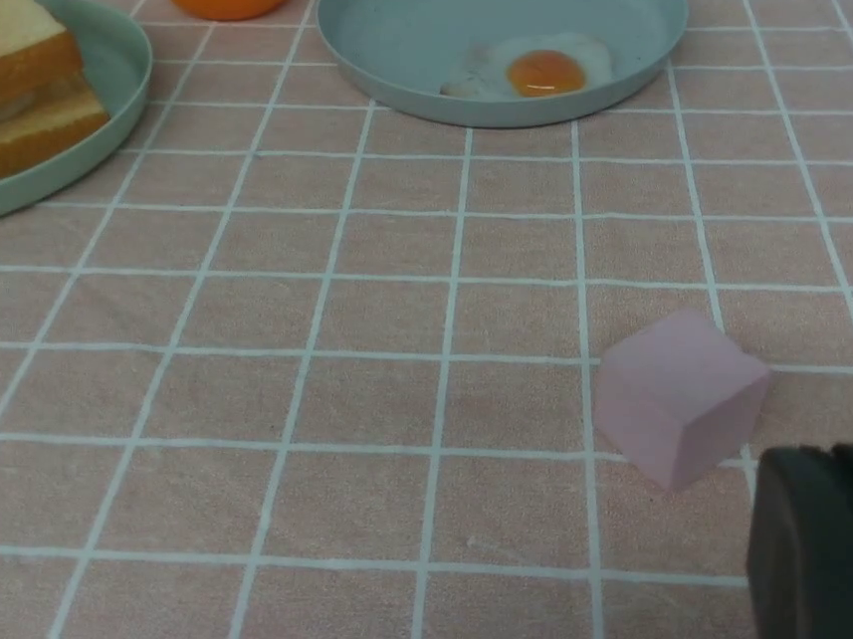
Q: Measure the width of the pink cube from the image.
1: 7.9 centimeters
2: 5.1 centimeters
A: 2
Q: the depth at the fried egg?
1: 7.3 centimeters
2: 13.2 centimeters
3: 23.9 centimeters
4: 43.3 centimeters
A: 4
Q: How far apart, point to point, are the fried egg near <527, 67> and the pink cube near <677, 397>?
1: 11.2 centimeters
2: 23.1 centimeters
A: 2
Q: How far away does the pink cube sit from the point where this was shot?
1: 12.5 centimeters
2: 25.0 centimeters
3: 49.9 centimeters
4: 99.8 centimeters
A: 2
